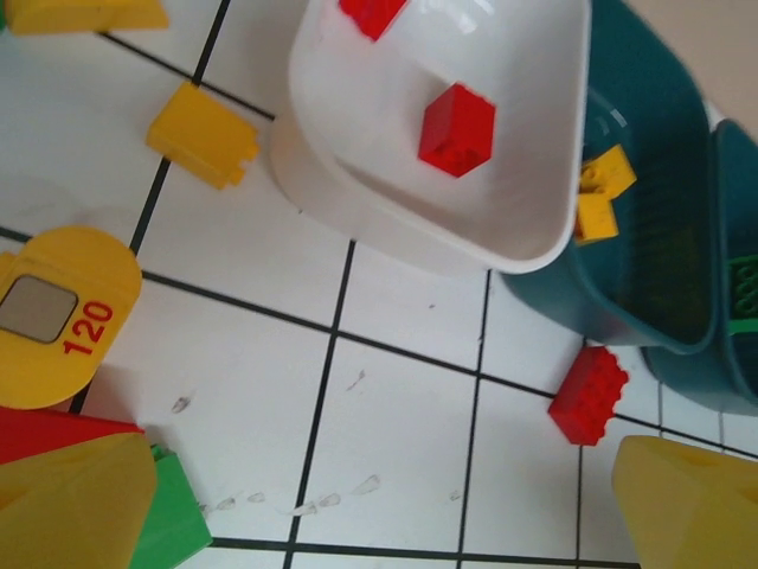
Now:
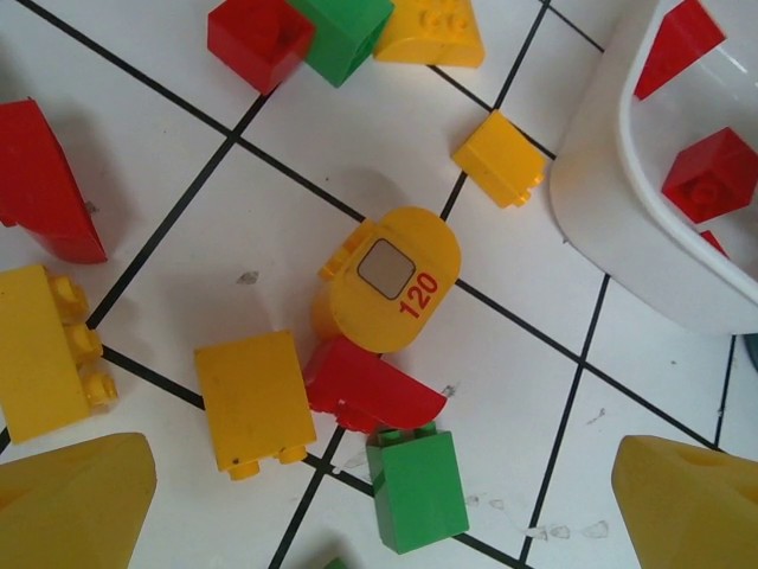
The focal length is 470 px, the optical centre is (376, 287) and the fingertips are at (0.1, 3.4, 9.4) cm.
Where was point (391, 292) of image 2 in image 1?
[48, 334]
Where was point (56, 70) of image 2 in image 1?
out of view
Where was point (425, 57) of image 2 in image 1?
[88, 23]
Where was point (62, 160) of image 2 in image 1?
out of view
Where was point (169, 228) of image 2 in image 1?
out of view
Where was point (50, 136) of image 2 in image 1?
out of view
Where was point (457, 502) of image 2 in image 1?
[194, 517]
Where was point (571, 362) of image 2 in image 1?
[322, 334]
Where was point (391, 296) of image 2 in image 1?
[49, 339]
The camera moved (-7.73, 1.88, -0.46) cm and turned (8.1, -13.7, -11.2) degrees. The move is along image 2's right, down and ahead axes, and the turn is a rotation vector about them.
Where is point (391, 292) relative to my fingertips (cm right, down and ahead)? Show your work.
In image 1: (48, 334)
Lens distortion: small
Corrected for the turn = (48, 334) rotated by (-8.1, 13.7, 11.2) degrees = (182, 344)
Parallax in x = 182 - 391 = -209 px
Pixels from centre = 182 - 376 = -194 px
Depth = (focal length * move right - pixels from centre * move ahead) / parallax = (470 * (-7.73) - (-194) * (-0.46)) / (-209) = (-3633.1 - 89.24) / (-209) = -3722.34 / (-209) = 17.8 cm
Right of the camera = (x - centre x) * depth / focal length = (391 - 376) * 17.8 / 470 = 0.6 cm
Down from the camera = (y - centre y) * depth / focal length = (292 - 287) * 17.8 / 470 = 0.2 cm
Offset = (right, down, depth) - fingertips = (0.6, 0.2, 17.8) - (0.1, 3.4, 9.4) = (0.5, -3.2, 8.4) cm
Would the fingertips close on that exact spot? no
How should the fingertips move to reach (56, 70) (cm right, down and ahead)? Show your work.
In image 1: out of view, so can't triangulate
Depth by eye: about 18.0 cm
Right of the camera: about -12.4 cm
Down from the camera: about -8.4 cm
Offset = (right, down, depth) - fingertips = (-12.4, -8.4, 18.0) - (0.1, 3.4, 9.4) = (-12.5, -11.8, 8.6) cm
Would the fingertips close on that exact spot? no
